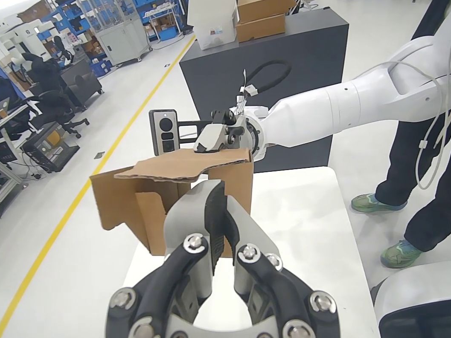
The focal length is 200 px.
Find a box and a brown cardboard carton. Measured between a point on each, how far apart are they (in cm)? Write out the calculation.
Box: at (271, 25), depth ≈ 83.2 cm
Brown cardboard carton: at (265, 4), depth ≈ 78.4 cm
Gap in the image plane ≈ 6.6 cm
Depth gap = 83.2 - 78.4 = 4.8 cm
Straight-line distance = sqrt(gap in the image plane^2 + depth gap^2) = sqrt(6.6^2 + 4.8^2) = 8.2 cm
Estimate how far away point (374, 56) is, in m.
2.254
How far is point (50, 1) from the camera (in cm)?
510.6
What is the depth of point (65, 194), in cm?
208.9
